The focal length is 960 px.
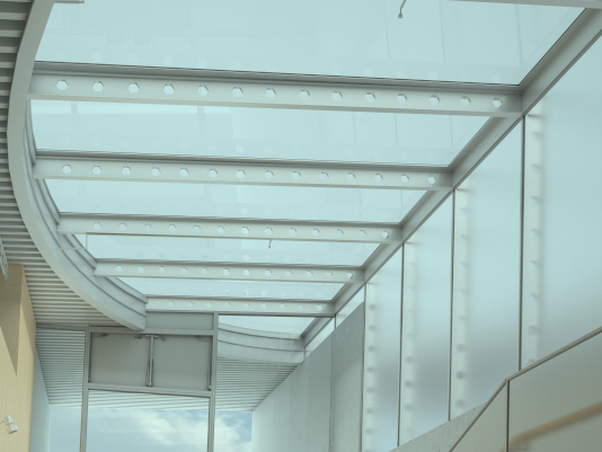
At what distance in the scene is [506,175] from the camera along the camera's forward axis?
9.89 metres

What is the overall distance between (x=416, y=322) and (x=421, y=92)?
127 inches

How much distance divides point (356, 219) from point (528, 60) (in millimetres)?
3786

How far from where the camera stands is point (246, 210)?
12.2 m

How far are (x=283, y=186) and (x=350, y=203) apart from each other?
0.99 meters

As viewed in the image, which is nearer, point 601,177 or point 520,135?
point 601,177

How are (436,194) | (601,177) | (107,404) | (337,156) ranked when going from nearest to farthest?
1. (601,177)
2. (337,156)
3. (436,194)
4. (107,404)

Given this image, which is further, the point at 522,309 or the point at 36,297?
the point at 36,297

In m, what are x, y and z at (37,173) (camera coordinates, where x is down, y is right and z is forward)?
(-0.53, -2.70, 10.34)

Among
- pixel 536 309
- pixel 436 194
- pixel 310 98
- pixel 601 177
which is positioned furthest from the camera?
pixel 436 194

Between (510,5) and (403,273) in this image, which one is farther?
(403,273)

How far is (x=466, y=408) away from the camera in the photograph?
990cm

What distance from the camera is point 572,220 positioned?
8375 millimetres

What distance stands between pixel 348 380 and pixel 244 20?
7.23 metres

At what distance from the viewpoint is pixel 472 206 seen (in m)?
10.6

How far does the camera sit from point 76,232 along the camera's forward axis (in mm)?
11987

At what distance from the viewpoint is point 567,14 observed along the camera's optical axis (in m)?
8.67

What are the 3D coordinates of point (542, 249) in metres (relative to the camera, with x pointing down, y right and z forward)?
(0.23, 2.08, 8.81)

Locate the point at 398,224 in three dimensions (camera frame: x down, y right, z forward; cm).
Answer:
(2, 122, 1286)

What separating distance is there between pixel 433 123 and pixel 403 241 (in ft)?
9.08

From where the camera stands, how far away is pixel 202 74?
9.13 meters

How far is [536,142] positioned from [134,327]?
7.59 meters

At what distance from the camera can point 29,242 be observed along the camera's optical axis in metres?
11.5
